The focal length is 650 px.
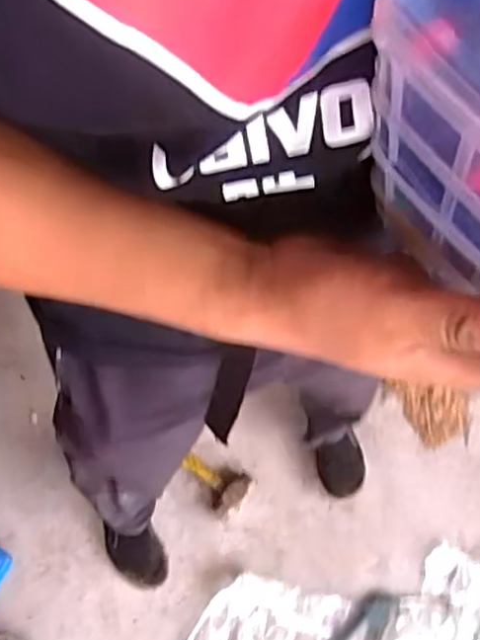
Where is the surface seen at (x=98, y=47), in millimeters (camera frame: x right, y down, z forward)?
(-47, -87, 227)

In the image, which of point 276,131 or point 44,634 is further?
point 44,634

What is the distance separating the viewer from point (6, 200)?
0.317m

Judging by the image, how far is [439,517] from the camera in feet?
4.281

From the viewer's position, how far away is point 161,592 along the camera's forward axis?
3.990ft

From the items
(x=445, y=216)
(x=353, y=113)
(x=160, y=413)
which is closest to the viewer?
(x=445, y=216)

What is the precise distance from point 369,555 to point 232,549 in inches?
10.75

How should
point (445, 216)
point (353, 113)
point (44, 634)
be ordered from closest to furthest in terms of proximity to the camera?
point (445, 216) < point (353, 113) < point (44, 634)

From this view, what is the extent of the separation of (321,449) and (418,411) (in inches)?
9.46

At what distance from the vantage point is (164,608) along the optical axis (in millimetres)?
1198

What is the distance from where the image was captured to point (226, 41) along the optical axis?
0.229 meters

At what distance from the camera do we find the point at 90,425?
0.584 meters

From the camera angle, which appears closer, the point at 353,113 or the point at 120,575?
the point at 353,113

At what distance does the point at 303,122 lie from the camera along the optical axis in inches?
12.06

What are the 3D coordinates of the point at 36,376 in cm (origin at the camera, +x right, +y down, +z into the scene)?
(-44.1, 12.5, 136.7)

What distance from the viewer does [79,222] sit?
0.323 m

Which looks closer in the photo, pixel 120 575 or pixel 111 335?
pixel 111 335

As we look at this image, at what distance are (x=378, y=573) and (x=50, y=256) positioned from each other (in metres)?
1.128

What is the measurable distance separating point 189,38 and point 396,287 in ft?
0.426

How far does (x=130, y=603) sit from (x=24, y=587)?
21.7cm

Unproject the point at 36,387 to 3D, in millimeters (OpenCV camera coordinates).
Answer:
(-442, 148, 1366)

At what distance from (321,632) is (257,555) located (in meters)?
0.190

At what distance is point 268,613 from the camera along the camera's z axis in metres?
1.200
